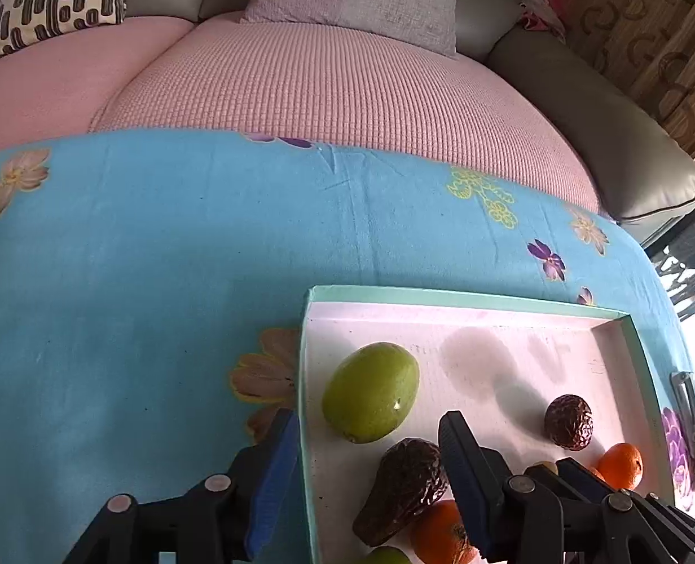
**Could you check which is nearer to the camera, point [549, 260] or point [247, 323]? Tell me briefly.**
Point [247, 323] is closer to the camera.

**Which lies at the greater depth: point [517, 354] or point [495, 61]? Tell me briefly.**
Point [495, 61], I'd say.

**From the camera, how far is point [504, 337]? Tell me briefly.**
I'd estimate 22 cm.

